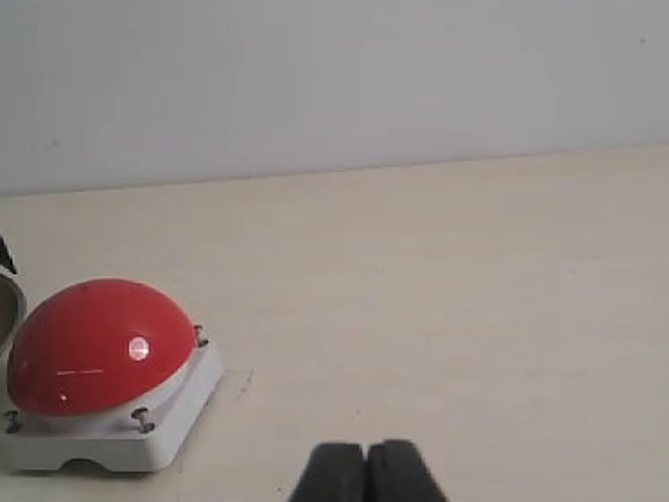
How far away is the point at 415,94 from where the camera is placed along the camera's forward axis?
675 millimetres

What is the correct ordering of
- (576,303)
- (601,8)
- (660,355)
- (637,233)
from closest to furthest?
(660,355) → (576,303) → (637,233) → (601,8)

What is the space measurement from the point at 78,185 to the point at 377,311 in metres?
0.352

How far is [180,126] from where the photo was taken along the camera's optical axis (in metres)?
0.717

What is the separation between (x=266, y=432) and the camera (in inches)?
17.13

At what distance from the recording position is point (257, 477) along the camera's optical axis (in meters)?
0.408

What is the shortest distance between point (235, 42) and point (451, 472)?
0.402 meters

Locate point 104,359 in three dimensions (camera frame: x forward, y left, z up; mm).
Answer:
(411, 106, -50)

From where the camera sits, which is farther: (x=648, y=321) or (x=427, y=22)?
(x=427, y=22)

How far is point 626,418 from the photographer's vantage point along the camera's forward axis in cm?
40.8

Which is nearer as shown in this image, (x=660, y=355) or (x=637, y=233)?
(x=660, y=355)

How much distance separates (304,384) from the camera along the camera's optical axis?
0.466 m

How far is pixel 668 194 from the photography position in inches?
23.49

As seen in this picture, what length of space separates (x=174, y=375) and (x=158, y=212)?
0.954 feet

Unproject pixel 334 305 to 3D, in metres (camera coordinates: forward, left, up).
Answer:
(0.532, 0.000, -0.033)

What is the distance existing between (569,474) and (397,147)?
369 millimetres

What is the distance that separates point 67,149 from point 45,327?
0.350 m

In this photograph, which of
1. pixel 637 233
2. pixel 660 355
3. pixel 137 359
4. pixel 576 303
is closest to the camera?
pixel 137 359

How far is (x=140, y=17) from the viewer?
67.6 cm

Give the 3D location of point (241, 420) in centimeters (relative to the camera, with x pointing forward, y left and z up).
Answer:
(44.7, 4.7, -8.6)

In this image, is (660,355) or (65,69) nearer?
(660,355)

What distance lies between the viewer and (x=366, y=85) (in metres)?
0.678

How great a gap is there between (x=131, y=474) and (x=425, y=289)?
20.5 centimetres
